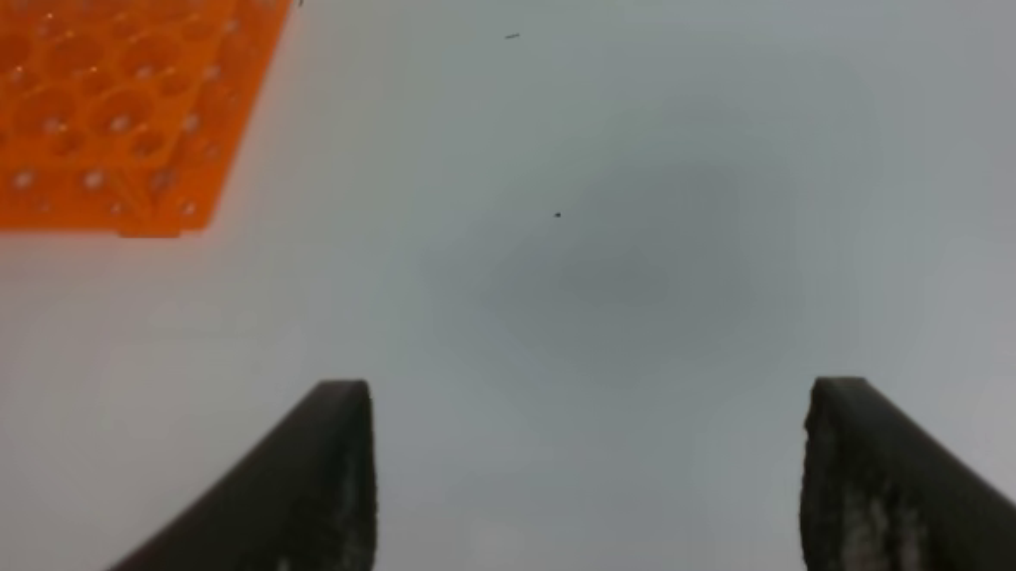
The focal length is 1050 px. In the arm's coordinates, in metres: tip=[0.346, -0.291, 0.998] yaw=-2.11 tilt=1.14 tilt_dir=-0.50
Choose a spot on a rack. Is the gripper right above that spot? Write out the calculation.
Rack: pixel (106, 112)
Going straight down, the gripper lands: below the image
Offset right in the image ≈ -0.202 m
Offset up in the image ≈ 0.277 m
Image right, in the arm's axes = (cos(yaw), sin(yaw)) = (cos(-2.11), sin(-2.11)) = (-0.513, -0.858)
Image up, in the arm's axes = (-sin(yaw), cos(yaw)) = (0.858, -0.513)
Move = offset right · image right + offset up · image up = -0.202 · (-0.513, -0.858) + 0.277 · (0.858, -0.513) = (0.341, 0.031) m
New position = tip + move = (0.346, -0.291) + (0.341, 0.031) = (0.687, -0.260) m
Distance to move = √(0.341² + 0.031²) = 0.342 m
Lined up (within 0.02 m)? 0.342 ≥ 0.02, so no
